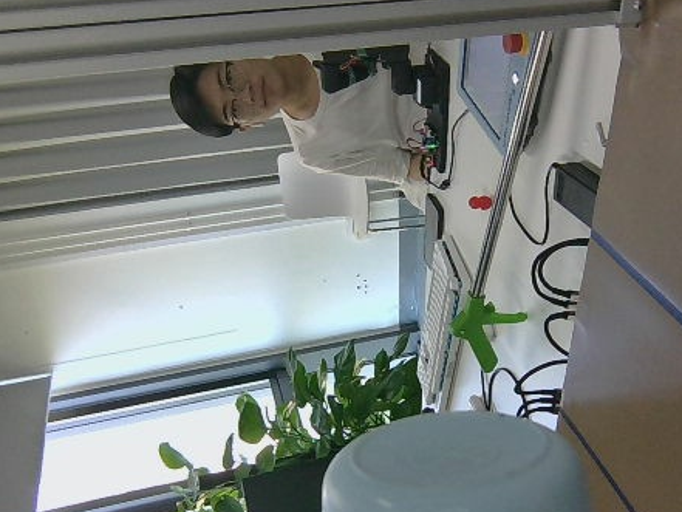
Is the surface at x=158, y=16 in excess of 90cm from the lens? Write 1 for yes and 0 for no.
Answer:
0
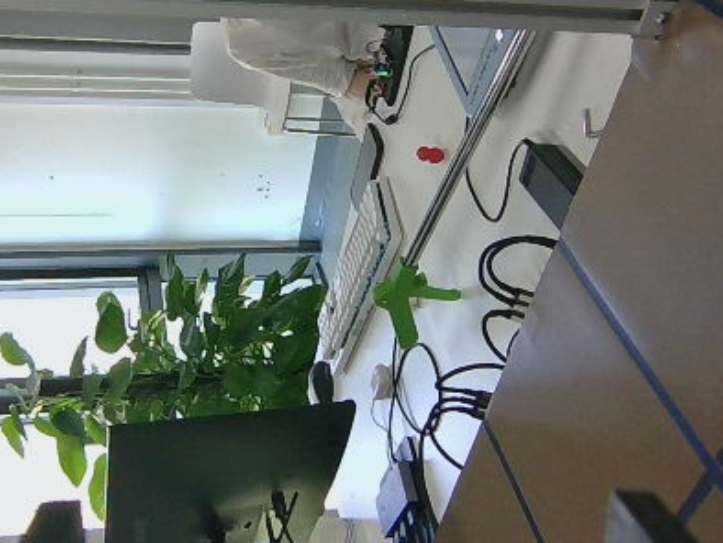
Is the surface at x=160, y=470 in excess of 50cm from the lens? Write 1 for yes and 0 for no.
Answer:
1
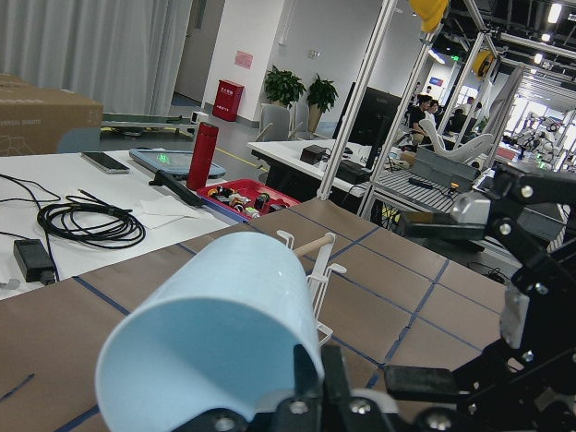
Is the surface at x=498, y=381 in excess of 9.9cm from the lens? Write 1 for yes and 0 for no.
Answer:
1
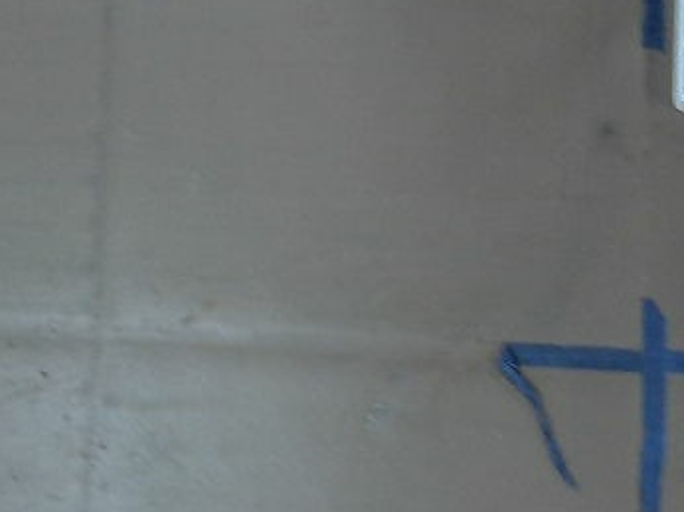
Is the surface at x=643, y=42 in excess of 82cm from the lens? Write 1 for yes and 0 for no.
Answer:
0
